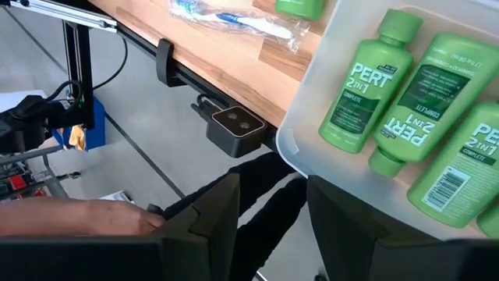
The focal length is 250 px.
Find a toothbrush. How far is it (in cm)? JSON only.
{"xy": [276, 30], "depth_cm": 22.8}
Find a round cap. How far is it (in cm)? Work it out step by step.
Pixel: (401, 23)
Endpoints: (383, 20), (417, 31)
Size in pixels = √((417 − 383)² + (31 − 20)²) = 36 px
Physical size ≈ 2.2 cm
Distance = focal length × physical size / size in pixels = 250 × 2.2 / 36 = 15.3 cm
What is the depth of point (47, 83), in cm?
330.6
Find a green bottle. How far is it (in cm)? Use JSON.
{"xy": [456, 188], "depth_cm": 15.8}
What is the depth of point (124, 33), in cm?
41.2
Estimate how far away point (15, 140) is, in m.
0.491
